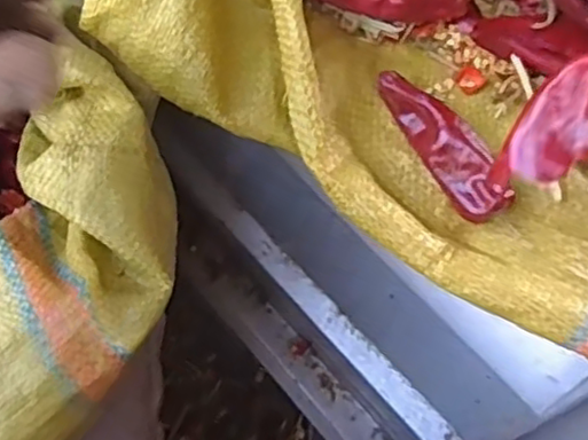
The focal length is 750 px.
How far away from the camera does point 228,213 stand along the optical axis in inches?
23.86

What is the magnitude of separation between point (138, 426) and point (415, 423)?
0.664 feet

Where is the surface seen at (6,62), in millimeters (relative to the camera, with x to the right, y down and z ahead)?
(-94, -52, 233)

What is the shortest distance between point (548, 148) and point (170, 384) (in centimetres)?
71.0

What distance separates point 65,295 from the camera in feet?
1.14

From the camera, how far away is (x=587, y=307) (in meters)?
0.35

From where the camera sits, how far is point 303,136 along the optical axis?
0.36 metres

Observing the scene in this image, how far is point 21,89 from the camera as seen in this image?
0.782 feet

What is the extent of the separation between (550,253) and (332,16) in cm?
16.5

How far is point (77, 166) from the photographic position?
0.36 m

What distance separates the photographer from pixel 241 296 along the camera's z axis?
64.0cm

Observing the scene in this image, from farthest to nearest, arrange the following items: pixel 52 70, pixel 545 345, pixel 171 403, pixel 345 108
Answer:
pixel 171 403
pixel 545 345
pixel 345 108
pixel 52 70

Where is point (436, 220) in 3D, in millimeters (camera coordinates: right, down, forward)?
(67, 0, 373)

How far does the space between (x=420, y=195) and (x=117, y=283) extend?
0.15 meters

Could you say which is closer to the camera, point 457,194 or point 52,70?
point 52,70

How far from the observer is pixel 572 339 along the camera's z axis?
353 mm

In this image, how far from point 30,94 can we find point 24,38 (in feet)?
0.06

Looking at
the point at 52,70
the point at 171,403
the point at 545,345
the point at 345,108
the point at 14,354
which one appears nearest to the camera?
the point at 52,70

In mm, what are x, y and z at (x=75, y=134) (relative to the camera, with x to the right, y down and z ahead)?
(-112, -43, 371)

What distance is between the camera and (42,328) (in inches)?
13.31

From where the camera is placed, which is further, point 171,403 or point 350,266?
point 171,403

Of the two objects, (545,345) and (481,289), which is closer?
(481,289)

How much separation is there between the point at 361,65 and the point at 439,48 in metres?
0.05
